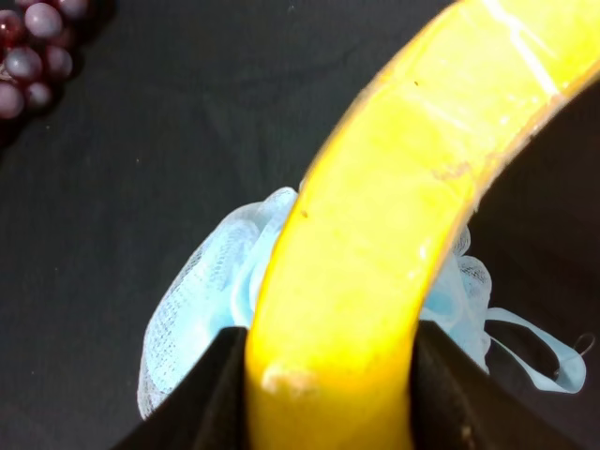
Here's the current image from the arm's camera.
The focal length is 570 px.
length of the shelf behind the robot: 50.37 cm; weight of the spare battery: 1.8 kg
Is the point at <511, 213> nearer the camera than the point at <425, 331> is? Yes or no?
no
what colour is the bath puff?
it's light blue.
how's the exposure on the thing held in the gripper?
very bright, overexposed
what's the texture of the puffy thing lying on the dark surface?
ruffled fine mesh netting
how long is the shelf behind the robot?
the shelf behind the robot is 50.37 cm long.
